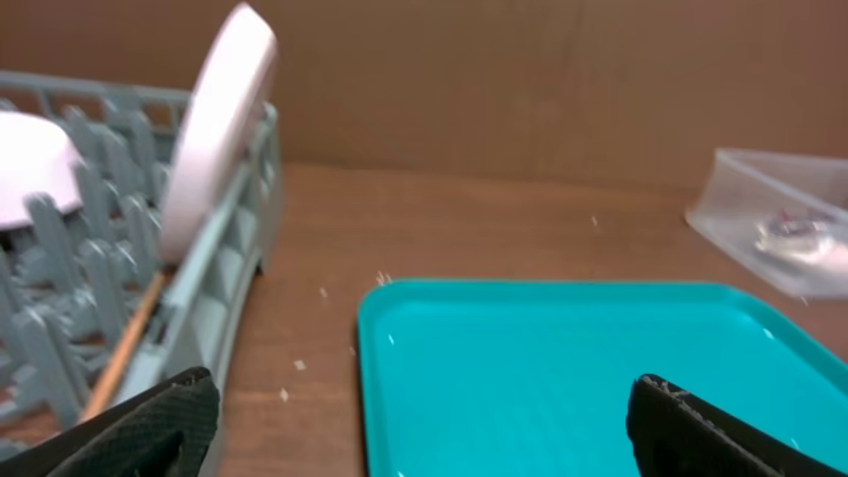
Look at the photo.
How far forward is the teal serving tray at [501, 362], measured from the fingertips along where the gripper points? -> About 7.2 inches.
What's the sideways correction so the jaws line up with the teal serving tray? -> 2.3 inches right, more or less.
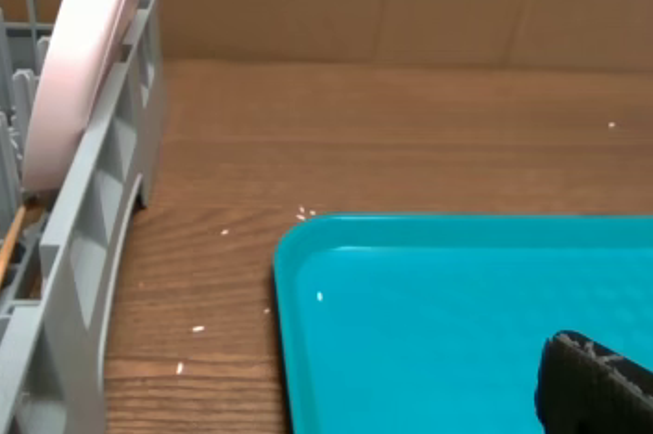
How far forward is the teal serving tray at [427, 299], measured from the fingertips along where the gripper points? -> About 7.6 inches.
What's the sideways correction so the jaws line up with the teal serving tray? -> 3.8 inches right, more or less.
